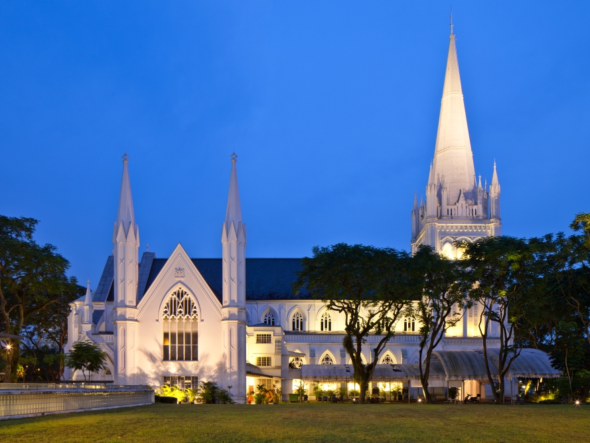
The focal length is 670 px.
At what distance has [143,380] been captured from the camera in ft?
190

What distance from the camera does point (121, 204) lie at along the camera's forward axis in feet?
199

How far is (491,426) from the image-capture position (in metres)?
22.3

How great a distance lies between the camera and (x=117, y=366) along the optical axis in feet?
189

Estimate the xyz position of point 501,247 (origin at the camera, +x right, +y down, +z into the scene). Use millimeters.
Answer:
(14695, 1845, 47704)

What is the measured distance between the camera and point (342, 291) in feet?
164

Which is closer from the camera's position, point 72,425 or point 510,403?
point 72,425

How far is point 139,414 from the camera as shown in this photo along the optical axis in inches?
1113

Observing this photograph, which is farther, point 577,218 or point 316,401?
point 316,401

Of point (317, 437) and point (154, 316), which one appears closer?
point (317, 437)

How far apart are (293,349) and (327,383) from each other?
11.3m

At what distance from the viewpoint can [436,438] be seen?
716 inches

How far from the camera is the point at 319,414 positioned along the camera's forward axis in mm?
29345

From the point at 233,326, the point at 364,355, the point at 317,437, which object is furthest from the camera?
the point at 364,355

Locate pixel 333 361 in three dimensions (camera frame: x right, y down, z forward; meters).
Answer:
(4.38, 15.93, 76.50)

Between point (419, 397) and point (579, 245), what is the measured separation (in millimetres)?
20326

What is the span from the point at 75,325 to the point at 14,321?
1855 cm

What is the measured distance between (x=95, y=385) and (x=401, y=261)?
983 inches

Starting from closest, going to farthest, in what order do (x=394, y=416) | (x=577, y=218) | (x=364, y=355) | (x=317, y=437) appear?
(x=317, y=437) < (x=394, y=416) < (x=577, y=218) < (x=364, y=355)

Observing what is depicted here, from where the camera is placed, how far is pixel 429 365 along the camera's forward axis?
57.4m

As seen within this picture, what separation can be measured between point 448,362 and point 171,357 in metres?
24.1

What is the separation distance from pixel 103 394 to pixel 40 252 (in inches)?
1209

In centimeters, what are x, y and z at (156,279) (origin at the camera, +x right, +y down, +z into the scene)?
(-1226, 517, 5974)
